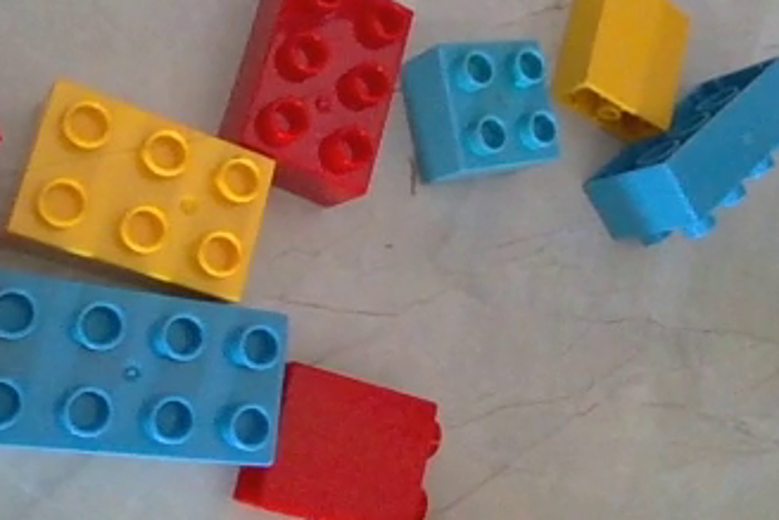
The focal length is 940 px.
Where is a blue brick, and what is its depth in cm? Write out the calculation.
Location: (67, 364)
Endpoints: (108, 451), (125, 291)
Size in pixels = √((125 - 108)² + (451 - 291)²) = 161 px
Physical size ≈ 3.0 cm
Depth = focal length × physical size / size in pixels = 940 × 3.0 / 161 = 17.5 cm
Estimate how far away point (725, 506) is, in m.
0.276
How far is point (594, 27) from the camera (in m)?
0.257
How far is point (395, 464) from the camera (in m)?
0.208
